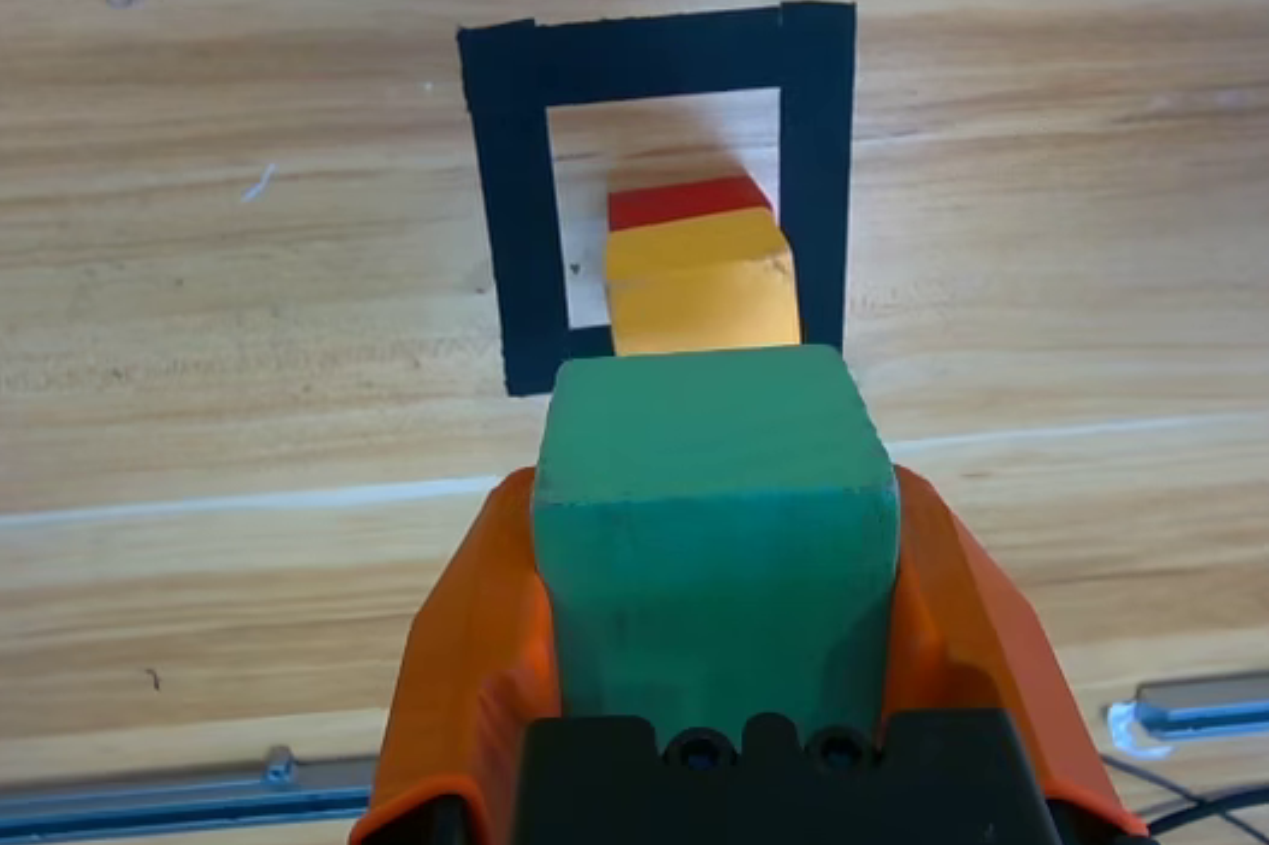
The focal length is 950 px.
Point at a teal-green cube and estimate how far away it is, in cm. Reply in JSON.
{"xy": [716, 511], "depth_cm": 10.7}
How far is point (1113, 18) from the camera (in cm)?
24.8
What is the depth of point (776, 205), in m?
0.266
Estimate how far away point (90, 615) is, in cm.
31.5
